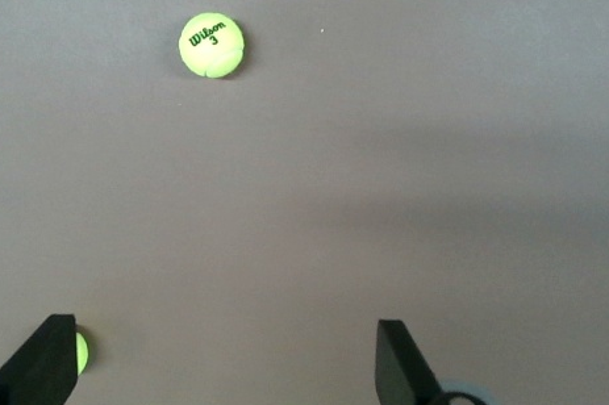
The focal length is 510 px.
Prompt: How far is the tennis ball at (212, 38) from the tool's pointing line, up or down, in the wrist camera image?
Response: 0.149 meters up

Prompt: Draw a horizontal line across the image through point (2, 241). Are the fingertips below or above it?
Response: below

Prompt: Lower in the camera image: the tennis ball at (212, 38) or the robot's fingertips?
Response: the robot's fingertips

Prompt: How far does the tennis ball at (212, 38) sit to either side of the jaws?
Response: 0.038 meters left

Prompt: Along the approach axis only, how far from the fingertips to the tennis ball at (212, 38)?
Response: 0.371 meters

